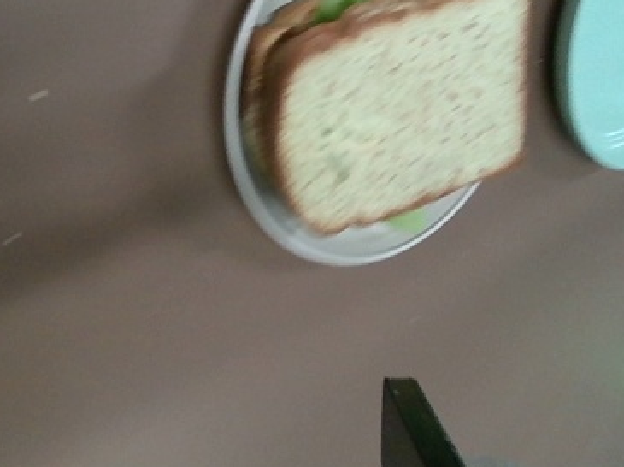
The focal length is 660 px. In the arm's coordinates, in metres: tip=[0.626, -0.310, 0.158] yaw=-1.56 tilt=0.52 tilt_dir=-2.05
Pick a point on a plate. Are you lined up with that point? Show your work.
Plate: pixel (243, 153)
Going straight down, the gripper lands at: (43, 175)
Offset right in the image ≈ 0.098 m
Offset up in the image ≈ -0.003 m
Image right, in the arm's axes = (cos(yaw), sin(yaw)) = (cos(-1.56), sin(-1.56)) = (0.011, -1.000)
Image up, in the arm's axes = (-sin(yaw), cos(yaw)) = (1.000, 0.011)
Move = offset right × image right + offset up × image up = 0.098 × (0.011, -1.000) + (-0.003) × (1.000, 0.011) = (-0.002, -0.098) m
Goal = tip + move = (0.626, -0.310) + (-0.002, -0.098) = (0.624, -0.408) m
Distance to move = √((-0.002)² + (-0.098)²) = 0.098 m
Lined up (within 0.02 m)? 0.098 ≥ 0.02, so no
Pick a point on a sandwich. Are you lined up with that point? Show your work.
Sandwich: pixel (406, 117)
Going straight down, the gripper lands at: (43, 175)
Offset right in the image ≈ 0.177 m
Offset up in the image ≈ 0.012 m
Image right, in the arm's axes = (cos(yaw), sin(yaw)) = (cos(-1.56), sin(-1.56)) = (0.011, -1.000)
Image up, in the arm's axes = (-sin(yaw), cos(yaw)) = (1.000, 0.011)
Move = offset right × image right + offset up × image up = 0.177 × (0.011, -1.000) + 0.012 × (1.000, 0.011) = (0.014, -0.177) m
Goal = tip + move = (0.626, -0.310) + (0.014, -0.177) = (0.640, -0.487) m
Distance to move = √(0.014² + (-0.177)²) = 0.178 m
Lined up (within 0.02 m)? 0.178 ≥ 0.02, so no
